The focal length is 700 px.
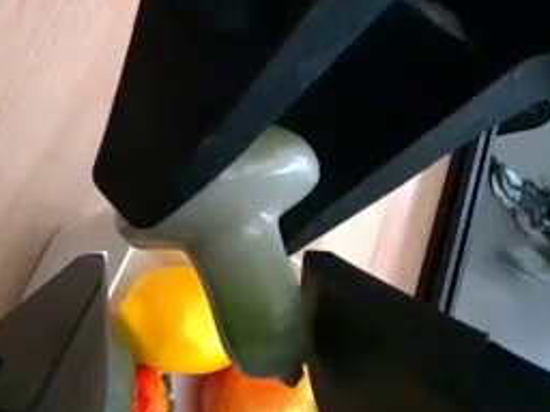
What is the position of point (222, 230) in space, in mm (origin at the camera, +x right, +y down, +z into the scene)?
(-7, 3, 91)

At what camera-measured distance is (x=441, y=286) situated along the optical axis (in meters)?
0.517

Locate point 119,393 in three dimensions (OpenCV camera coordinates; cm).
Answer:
(-6.2, 7.5, 27.3)

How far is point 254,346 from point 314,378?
0.015m

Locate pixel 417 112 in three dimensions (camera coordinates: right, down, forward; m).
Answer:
(0.021, -0.014, 0.113)

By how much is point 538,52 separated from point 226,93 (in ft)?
0.180

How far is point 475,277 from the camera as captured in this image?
62.6 cm

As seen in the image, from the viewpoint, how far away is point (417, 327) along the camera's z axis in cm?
8.4

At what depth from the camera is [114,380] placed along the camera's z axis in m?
0.271

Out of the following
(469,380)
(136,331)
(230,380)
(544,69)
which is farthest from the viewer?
(230,380)

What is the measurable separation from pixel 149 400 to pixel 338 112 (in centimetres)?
22.0

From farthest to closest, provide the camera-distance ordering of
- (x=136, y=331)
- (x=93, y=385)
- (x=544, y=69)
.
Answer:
(x=136, y=331)
(x=544, y=69)
(x=93, y=385)

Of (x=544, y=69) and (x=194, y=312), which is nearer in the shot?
(x=544, y=69)

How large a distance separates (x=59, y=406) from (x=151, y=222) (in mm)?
25

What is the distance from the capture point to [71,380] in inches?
3.09

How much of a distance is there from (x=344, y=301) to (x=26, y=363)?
40 millimetres

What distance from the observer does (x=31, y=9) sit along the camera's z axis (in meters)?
0.320

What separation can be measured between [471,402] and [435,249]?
483 mm

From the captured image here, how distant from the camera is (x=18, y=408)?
0.060 metres

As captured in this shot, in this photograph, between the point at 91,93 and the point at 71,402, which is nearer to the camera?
the point at 71,402

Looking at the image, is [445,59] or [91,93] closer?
[445,59]

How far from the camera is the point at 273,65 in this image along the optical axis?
0.253 ft

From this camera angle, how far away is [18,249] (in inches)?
11.80
